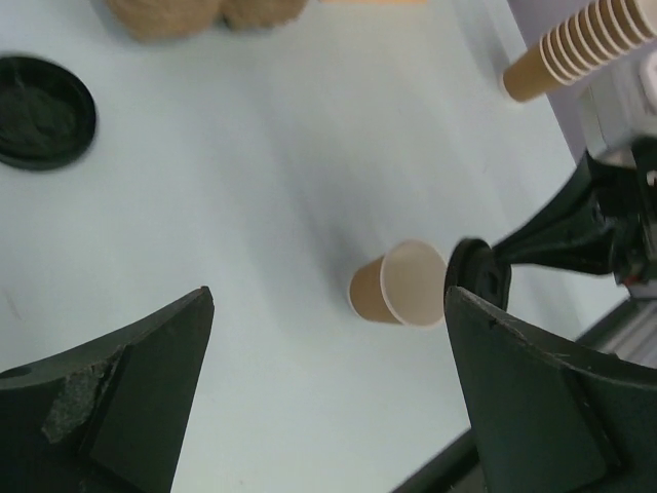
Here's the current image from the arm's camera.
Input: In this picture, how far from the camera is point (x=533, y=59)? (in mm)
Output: 622 millimetres
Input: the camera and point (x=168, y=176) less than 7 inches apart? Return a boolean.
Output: False
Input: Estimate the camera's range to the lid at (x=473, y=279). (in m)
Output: 0.300 metres
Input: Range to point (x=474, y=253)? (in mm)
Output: 315 millimetres
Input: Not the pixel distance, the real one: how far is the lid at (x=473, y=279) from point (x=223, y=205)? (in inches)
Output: 10.0 inches
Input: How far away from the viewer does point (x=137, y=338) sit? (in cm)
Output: 9.6 centimetres
